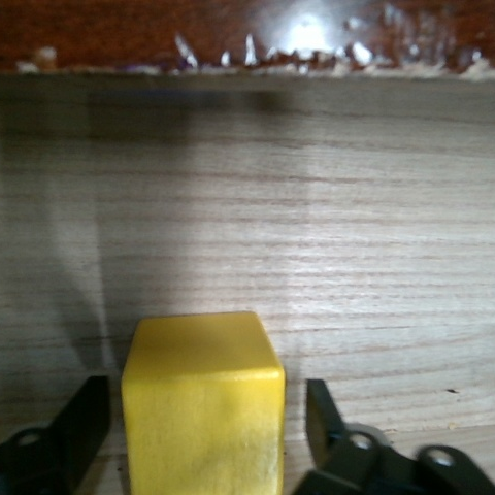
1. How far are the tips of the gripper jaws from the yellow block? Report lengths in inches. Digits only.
2.1
